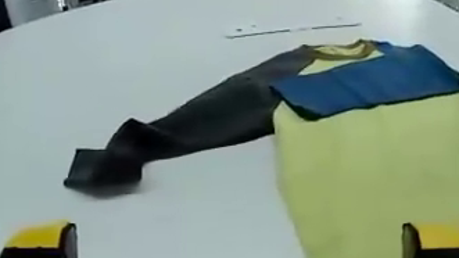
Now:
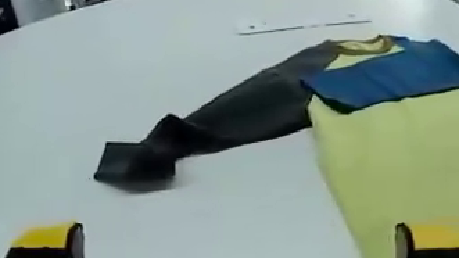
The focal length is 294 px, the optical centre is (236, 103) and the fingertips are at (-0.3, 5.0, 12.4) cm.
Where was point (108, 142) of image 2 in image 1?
[78, 148]
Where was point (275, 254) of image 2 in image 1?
out of view
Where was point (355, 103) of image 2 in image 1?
[322, 110]
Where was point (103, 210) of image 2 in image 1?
[71, 214]
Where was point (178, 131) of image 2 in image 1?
[140, 135]
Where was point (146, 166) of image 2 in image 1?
[110, 171]
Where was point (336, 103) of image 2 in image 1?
[302, 110]
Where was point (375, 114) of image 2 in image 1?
[345, 121]
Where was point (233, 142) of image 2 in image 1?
[197, 147]
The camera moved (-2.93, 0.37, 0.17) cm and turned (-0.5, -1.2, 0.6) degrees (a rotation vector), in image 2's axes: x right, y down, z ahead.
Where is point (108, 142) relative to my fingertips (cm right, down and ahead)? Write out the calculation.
Same point in image 1: (78, 148)
Lens distortion: too large to triangulate
Estimated depth ≈ 30.4 cm
Right of the camera ≈ -14.2 cm
Down from the camera ≈ 4.3 cm
Offset = (right, down, depth) − fingertips = (-14.2, 4.3, 30.4) − (-0.3, 5.0, 12.4) = (-13.9, -0.7, 18.0) cm
Would closing now pinch that exact spot? no
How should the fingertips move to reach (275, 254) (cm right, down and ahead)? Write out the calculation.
Same point in image 1: out of view, so can't triangulate
Estimated depth ≈ 20.4 cm
Right of the camera ≈ 3.0 cm
Down from the camera ≈ 11.6 cm
Offset = (right, down, depth) − fingertips = (3.0, 11.6, 20.4) − (-0.3, 5.0, 12.4) = (3.3, 6.6, 8.0) cm
Would closing now pinch that exact spot? no
